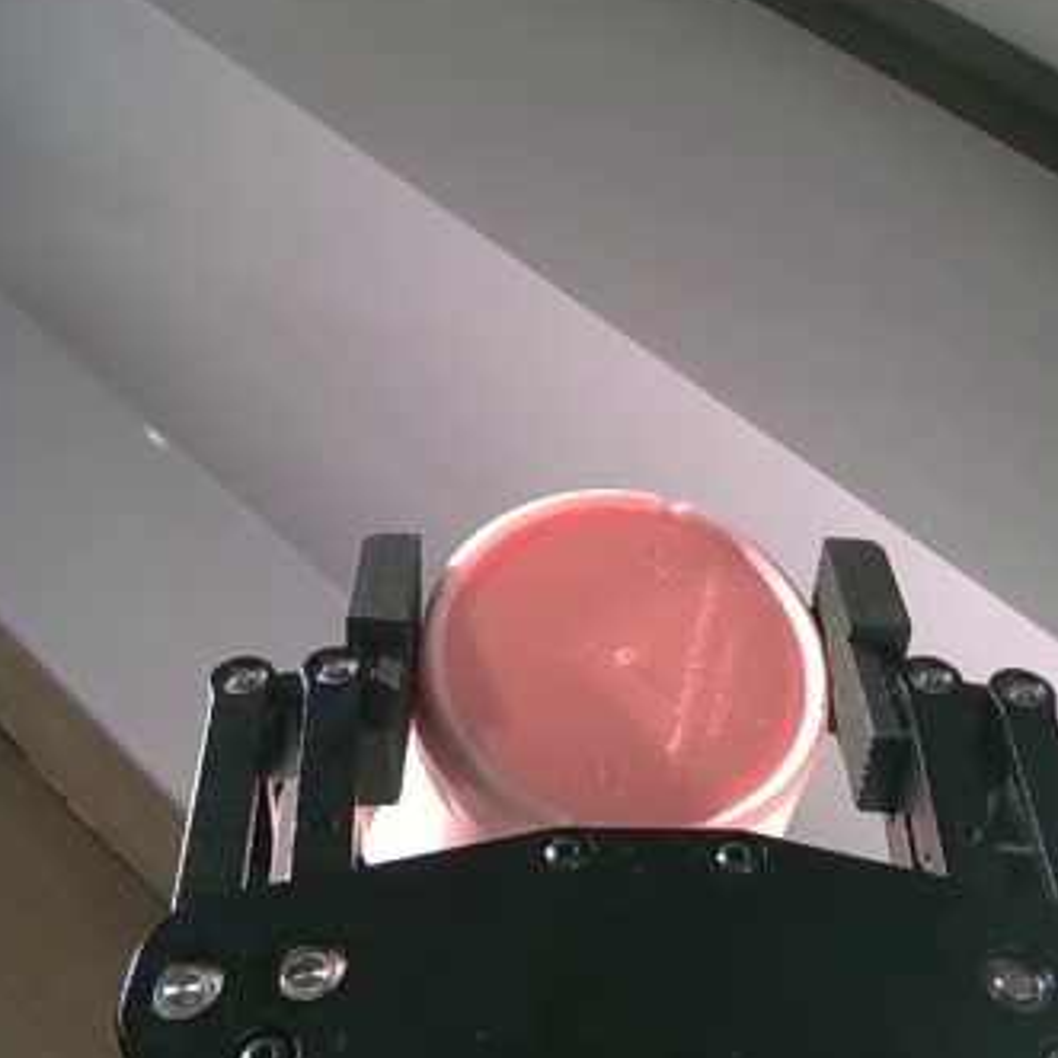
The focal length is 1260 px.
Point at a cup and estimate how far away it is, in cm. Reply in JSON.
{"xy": [624, 682], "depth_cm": 15.7}
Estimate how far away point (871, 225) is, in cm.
80.2
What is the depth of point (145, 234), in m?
1.02
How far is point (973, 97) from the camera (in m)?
0.90
